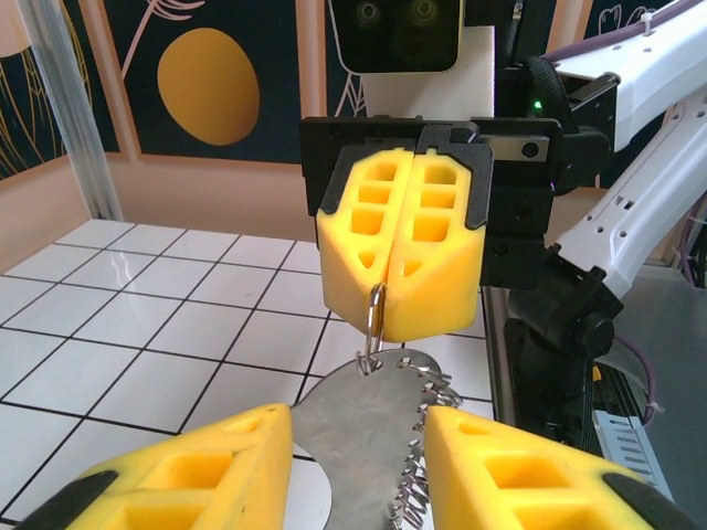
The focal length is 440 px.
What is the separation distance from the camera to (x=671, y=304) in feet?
1.957

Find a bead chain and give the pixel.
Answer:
(411, 486)

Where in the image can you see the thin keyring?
(377, 315)

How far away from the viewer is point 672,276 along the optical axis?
0.654 meters

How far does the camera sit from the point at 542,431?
40.9cm

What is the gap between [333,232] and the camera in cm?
12.8

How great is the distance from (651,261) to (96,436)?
785 mm

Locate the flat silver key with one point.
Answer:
(354, 431)

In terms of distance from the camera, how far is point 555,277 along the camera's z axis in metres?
0.388

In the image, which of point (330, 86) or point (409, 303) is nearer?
point (409, 303)

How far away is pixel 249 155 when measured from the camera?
0.753 metres

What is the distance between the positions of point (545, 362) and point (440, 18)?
36.7cm

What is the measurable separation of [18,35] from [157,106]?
211 mm

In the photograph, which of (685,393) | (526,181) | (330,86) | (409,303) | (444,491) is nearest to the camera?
(444,491)

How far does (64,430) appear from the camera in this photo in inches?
16.35

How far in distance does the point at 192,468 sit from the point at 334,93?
674 mm

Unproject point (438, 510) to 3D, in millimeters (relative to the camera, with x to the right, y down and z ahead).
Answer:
(16, 45, 80)

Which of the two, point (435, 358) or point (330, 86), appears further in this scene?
point (330, 86)

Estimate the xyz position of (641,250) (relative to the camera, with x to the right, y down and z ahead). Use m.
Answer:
(0.248, -0.015, 0.370)

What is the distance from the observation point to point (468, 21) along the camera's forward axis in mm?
143
